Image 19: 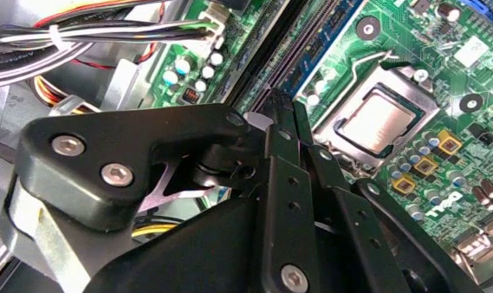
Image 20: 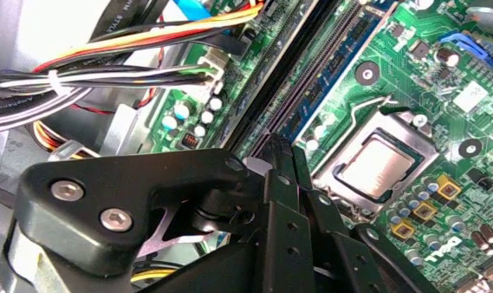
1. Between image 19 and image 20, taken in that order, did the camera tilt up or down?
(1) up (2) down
1
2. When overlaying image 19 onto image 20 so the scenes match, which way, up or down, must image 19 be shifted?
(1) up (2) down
2
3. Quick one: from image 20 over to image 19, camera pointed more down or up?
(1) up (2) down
2
